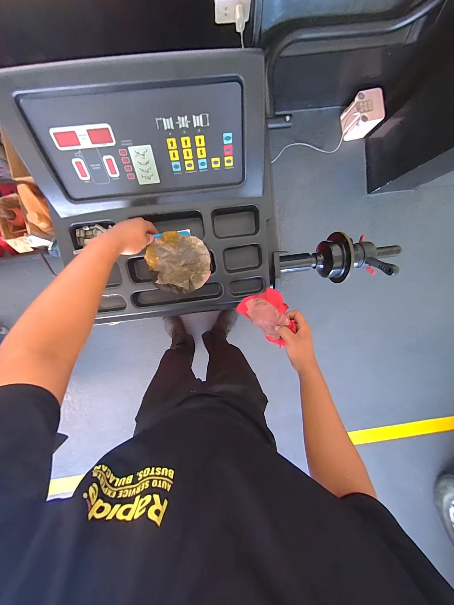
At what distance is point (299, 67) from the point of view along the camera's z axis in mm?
1048

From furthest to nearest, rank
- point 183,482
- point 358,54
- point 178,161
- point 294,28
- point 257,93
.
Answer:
point 358,54 > point 294,28 > point 178,161 > point 257,93 > point 183,482

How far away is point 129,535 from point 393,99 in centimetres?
176.7

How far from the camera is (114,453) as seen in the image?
0.271m

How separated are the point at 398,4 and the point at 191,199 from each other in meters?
0.909

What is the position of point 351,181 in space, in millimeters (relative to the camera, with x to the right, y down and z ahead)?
(770, -747, 1330)

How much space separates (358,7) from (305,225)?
0.809 metres

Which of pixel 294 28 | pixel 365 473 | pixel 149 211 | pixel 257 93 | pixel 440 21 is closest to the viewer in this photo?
pixel 365 473

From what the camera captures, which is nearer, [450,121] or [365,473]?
[365,473]

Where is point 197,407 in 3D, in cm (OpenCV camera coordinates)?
(-6.0, 21.7, 44.6)

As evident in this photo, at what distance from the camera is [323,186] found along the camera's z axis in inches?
51.68

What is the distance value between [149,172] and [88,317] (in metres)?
0.356

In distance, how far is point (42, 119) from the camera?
41.3 centimetres

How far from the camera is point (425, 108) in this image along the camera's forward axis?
934 mm

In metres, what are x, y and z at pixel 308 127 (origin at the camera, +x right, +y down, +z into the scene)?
(0.482, -1.033, 1.275)

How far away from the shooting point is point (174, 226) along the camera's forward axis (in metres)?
0.571

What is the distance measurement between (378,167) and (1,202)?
194.0cm

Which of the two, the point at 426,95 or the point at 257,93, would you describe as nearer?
the point at 257,93

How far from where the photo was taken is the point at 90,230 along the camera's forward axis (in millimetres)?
566

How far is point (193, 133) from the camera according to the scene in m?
0.452

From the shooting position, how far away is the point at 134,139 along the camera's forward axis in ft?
1.475

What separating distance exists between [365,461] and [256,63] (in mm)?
2590

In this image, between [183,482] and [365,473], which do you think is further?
[365,473]
